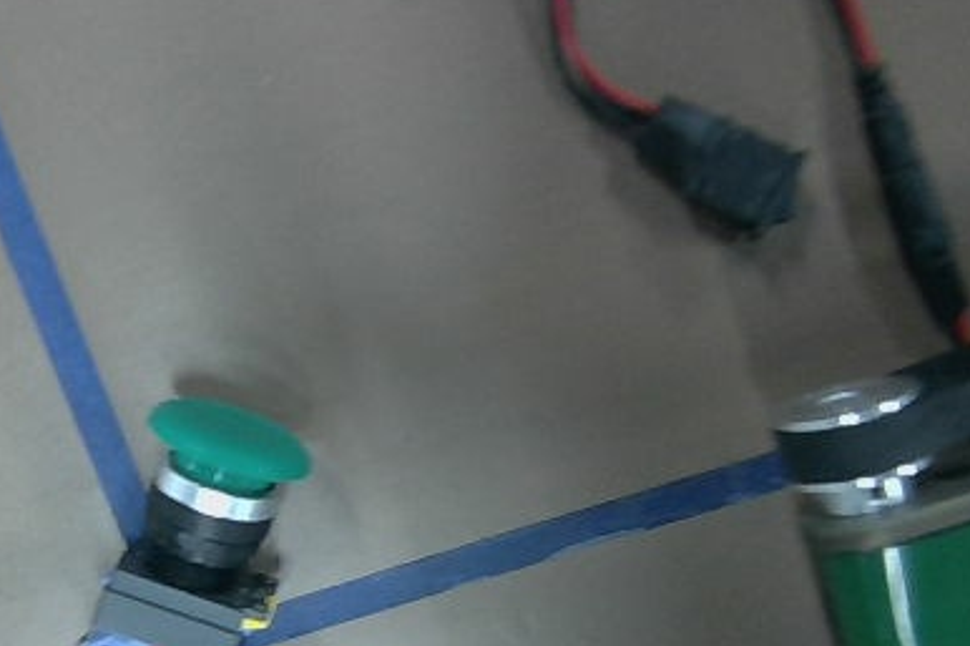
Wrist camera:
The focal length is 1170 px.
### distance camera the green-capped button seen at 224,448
Approx. 25.8 cm.

